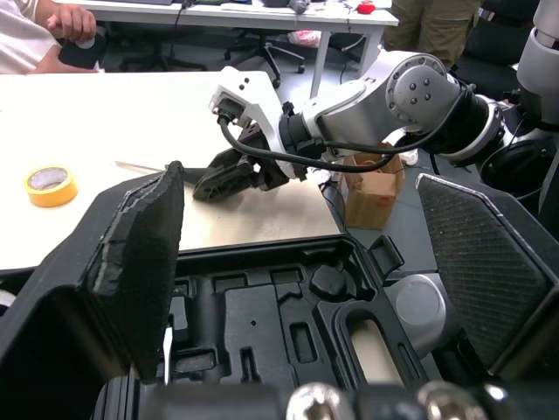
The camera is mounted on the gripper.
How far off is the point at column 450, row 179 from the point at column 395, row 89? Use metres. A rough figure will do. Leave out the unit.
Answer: 0.22
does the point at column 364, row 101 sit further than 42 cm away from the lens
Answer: nope
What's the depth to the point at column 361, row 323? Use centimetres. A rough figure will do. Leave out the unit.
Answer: 27
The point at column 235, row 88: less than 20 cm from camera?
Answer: nope
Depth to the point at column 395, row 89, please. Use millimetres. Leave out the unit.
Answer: 277
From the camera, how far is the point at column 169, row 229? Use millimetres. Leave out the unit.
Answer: 81
